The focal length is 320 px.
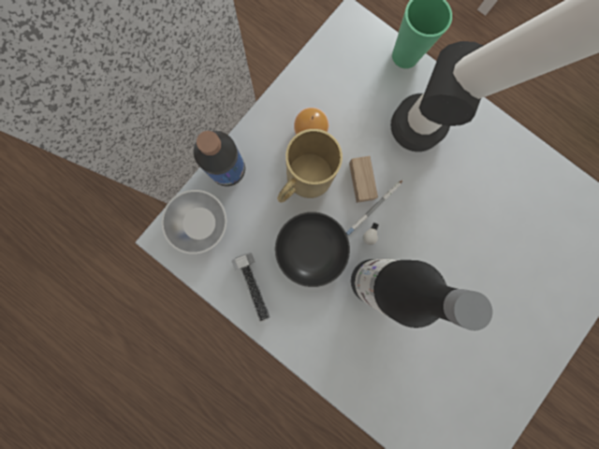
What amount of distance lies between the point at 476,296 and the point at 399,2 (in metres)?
1.807

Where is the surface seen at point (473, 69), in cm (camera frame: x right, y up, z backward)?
(20.7, 18.5, -37.7)

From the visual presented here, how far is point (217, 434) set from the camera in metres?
1.345

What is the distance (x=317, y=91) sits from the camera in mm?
574

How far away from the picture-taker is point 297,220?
527mm

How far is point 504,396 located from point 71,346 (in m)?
1.589

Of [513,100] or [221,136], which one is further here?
[513,100]

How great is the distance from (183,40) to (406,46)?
60.9cm

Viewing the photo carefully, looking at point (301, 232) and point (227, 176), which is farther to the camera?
point (301, 232)

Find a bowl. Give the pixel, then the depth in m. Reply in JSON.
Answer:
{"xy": [312, 249], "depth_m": 0.540}

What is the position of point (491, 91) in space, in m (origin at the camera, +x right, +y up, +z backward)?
(0.233, 0.161, -0.382)

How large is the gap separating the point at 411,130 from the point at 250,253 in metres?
0.341

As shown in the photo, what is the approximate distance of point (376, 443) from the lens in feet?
4.457

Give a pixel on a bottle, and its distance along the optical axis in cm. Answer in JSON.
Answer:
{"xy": [417, 295], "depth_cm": 30.8}

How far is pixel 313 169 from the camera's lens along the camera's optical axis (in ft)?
1.821

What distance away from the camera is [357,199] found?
545mm

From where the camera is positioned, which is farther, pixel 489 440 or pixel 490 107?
pixel 490 107

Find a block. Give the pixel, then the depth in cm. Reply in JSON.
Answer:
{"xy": [363, 179], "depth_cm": 53.3}

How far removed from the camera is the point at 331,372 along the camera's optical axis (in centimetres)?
52.4

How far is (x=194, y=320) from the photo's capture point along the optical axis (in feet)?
4.565
